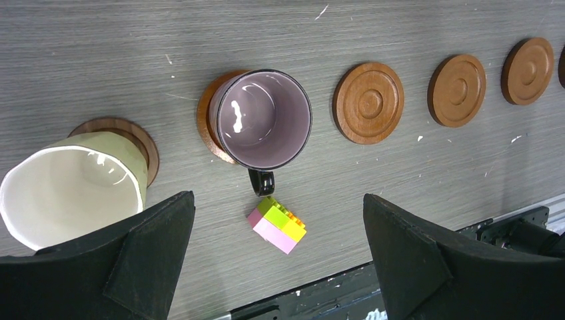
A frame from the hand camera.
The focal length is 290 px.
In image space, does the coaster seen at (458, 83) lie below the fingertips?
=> No.
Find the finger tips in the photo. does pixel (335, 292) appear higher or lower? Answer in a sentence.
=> Pixel (335, 292) is lower in the photo.
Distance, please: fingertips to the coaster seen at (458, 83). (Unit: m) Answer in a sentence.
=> The distance from the fingertips to the coaster seen at (458, 83) is 0.420 metres.
